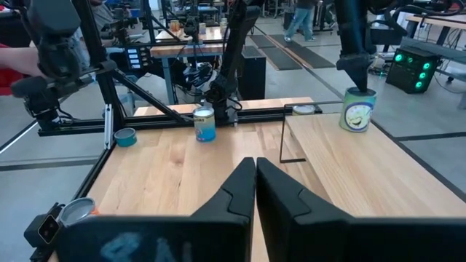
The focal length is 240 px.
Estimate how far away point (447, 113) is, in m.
2.62
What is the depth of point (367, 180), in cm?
39.8
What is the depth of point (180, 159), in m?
0.70
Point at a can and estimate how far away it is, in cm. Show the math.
Location: (202, 113)
Edge pixels: (202, 106), (206, 141)
Span in the image = √((206 - 202)² + (141 - 106)²) = 35 px
Real span ≈ 11.2 cm
Distance = focal length · real span / span in the image = 240 · 11.2 / 35 = 76.8 cm
